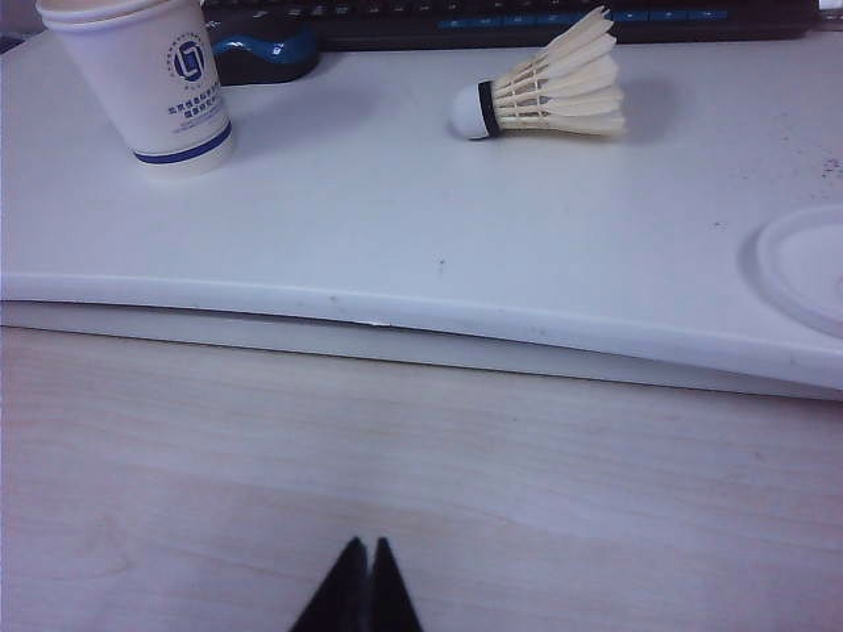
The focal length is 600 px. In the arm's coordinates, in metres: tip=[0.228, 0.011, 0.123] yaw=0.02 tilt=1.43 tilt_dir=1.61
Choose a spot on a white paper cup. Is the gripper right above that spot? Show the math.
White paper cup: pixel (144, 80)
Spot straight below the gripper: below the image
Offset right in the image ≈ -0.132 m
Offset up in the image ≈ 0.240 m
Image right, in the arm's axes = (cos(yaw), sin(yaw)) = (cos(0.02), sin(0.02)) = (1.000, 0.020)
Image up, in the arm's axes = (-sin(yaw), cos(yaw)) = (-0.020, 1.000)
Move = offset right × image right + offset up × image up = -0.132 × (1.000, 0.020) + 0.240 × (-0.020, 1.000) = (-0.137, 0.237) m
Goal = tip + move = (0.228, 0.011) + (-0.137, 0.237) = (0.091, 0.248) m
Distance to move = √((-0.137)² + 0.237²) = 0.274 m
Lined up (within 0.02 m)? 0.274 ≥ 0.02, so no
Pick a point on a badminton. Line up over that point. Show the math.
Badminton: pixel (539, 88)
Spot straight below the gripper: below the image
Offset right in the image ≈ 0.056 m
Offset up in the image ≈ 0.250 m
Image right, in the arm's axes = (cos(yaw), sin(yaw)) = (cos(0.02), sin(0.02)) = (1.000, 0.020)
Image up, in the arm's axes = (-sin(yaw), cos(yaw)) = (-0.020, 1.000)
Move = offset right × image right + offset up × image up = 0.056 × (1.000, 0.020) + 0.250 × (-0.020, 1.000) = (0.051, 0.251) m
Goal = tip + move = (0.228, 0.011) + (0.051, 0.251) = (0.279, 0.262) m
Distance to move = √(0.051² + 0.251²) = 0.256 m
Lined up before moving (within 0.02 m)? 0.256 ≥ 0.02, so no
